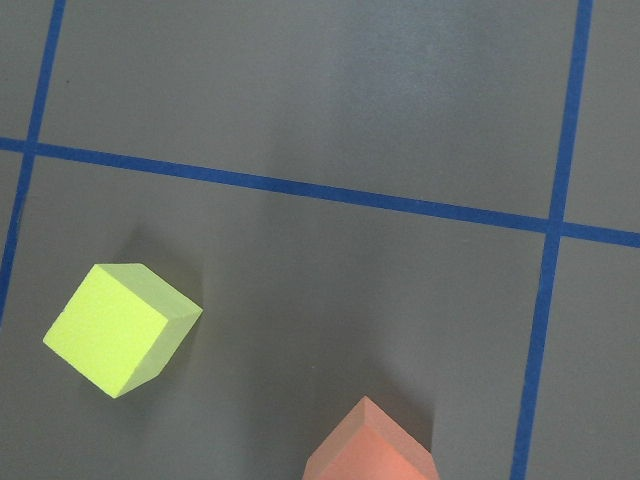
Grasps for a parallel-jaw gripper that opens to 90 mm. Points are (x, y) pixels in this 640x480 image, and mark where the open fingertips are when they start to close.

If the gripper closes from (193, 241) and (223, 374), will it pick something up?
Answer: No

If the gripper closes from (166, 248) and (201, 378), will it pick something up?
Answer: No

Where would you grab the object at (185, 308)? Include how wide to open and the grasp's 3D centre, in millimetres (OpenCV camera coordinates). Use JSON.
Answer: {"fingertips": [[112, 261], [139, 392]], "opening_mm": 90, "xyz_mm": [-131, 59, 310]}

